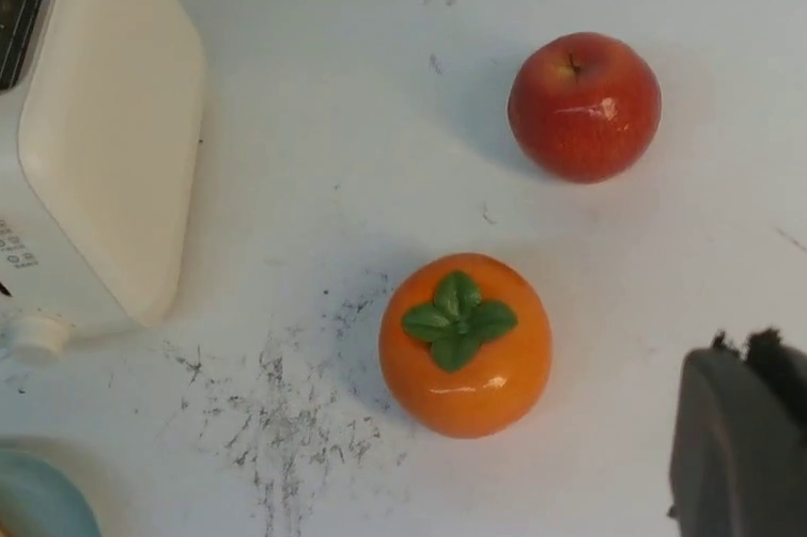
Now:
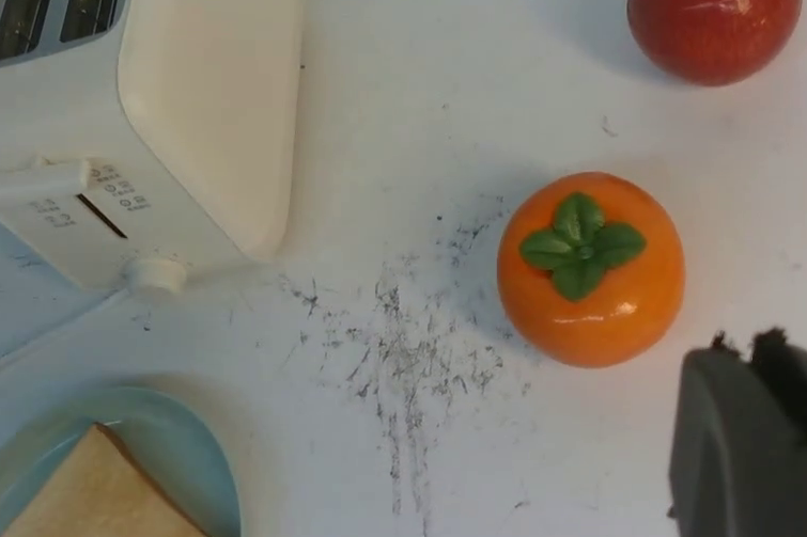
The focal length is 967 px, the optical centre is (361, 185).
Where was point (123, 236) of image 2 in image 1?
[7, 293]
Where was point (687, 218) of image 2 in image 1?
[555, 302]
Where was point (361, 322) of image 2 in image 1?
[244, 390]
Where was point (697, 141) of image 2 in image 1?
[567, 232]
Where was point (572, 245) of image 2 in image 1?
[450, 319]
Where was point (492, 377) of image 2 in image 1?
[369, 447]
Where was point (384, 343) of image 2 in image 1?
[265, 411]
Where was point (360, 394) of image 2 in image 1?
[238, 462]
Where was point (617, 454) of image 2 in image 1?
[482, 523]
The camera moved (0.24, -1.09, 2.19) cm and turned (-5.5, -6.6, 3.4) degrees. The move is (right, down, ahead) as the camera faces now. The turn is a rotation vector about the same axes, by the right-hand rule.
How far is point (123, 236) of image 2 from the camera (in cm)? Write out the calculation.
Match in image 1: (7, 293)
Lens distortion: small
Corrected for the turn = (7, 293) rotated by (5.5, 6.6, -3.4) degrees = (135, 214)
Parallax in y = 214 - 236 = -22 px
Pixels from centre = 214 - 185 = 29 px
Depth = (focal length · move down - pixels from centre · move ahead) / parallax = (967 · (-1.09) - 29 · 2.19) / (-22) = (-1054.03 - 63.51) / (-22) = -1117.54 / (-22) = 50.8 cm
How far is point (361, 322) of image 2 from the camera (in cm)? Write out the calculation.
Match in image 1: (244, 390)
Lens distortion: small
Corrected for the turn = (244, 390) rotated by (5.5, 6.6, -3.4) degrees = (366, 297)
Parallax in y = 297 - 322 = -25 px
Pixels from centre = 297 - 185 = 112 px
Depth = (focal length · move down - pixels from centre · move ahead) / parallax = (967 · (-1.09) - 112 · 2.19) / (-25) = (-1054.03 - 245.28) / (-25) = -1299.31 / (-25) = 52.0 cm
